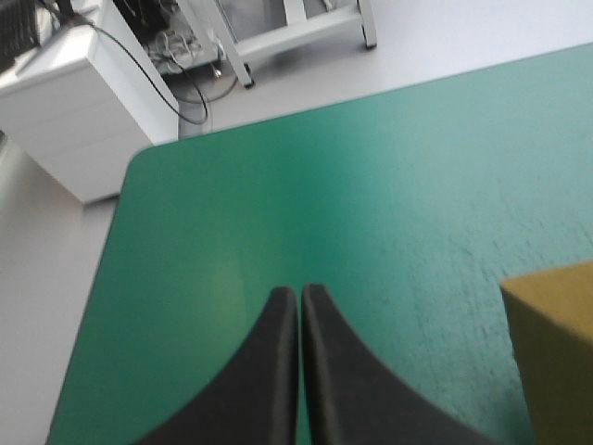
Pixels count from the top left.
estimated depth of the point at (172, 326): 17.9 in
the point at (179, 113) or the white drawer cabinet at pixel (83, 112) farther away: the point at (179, 113)
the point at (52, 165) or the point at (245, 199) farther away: the point at (52, 165)
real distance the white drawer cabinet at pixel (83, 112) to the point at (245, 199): 46.9 in
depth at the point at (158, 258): 20.2 in
